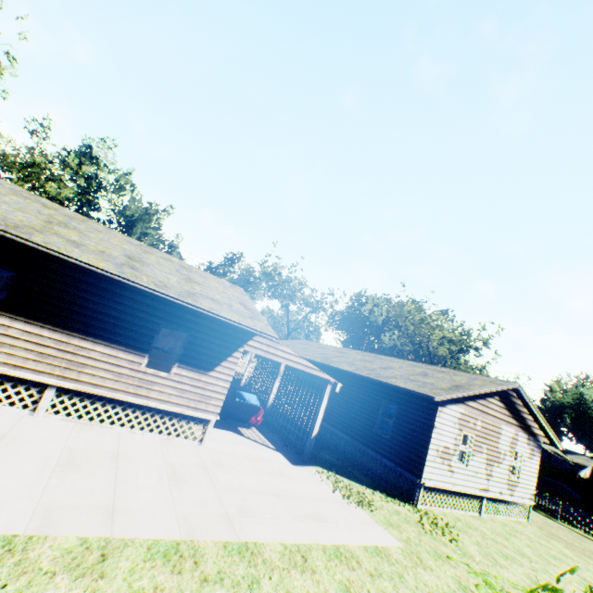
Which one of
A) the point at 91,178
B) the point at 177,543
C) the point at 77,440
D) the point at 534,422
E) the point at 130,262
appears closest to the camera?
the point at 177,543

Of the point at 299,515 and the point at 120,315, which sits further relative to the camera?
the point at 120,315

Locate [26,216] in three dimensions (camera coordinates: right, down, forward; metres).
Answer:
(-8.31, -2.47, 9.12)

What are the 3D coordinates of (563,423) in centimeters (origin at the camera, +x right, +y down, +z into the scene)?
(6277, 2992, 6962)

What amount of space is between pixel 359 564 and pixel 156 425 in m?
7.99

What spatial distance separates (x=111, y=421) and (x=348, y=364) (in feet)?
42.3

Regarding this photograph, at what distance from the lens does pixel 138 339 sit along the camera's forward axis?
9742 millimetres

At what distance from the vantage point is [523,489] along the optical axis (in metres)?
16.4

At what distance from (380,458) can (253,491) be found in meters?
8.02

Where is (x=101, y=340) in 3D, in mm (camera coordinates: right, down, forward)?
(-6085, 1373, 9250)

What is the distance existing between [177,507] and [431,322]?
59549mm

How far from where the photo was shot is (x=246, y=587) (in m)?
5.11

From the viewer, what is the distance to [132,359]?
9648 millimetres

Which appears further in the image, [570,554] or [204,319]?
[570,554]

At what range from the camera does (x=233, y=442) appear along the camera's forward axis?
12.2 m

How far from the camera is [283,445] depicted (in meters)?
14.3

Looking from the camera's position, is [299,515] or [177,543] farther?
[299,515]

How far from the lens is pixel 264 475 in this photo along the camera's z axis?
10.0 meters

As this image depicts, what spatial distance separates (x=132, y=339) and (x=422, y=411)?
12.4 meters

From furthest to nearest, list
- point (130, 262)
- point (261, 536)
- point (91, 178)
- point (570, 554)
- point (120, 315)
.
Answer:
point (91, 178), point (570, 554), point (130, 262), point (120, 315), point (261, 536)

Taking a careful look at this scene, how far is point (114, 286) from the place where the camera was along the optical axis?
372 inches

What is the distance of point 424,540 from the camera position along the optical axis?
9.48 m

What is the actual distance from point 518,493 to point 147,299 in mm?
21065
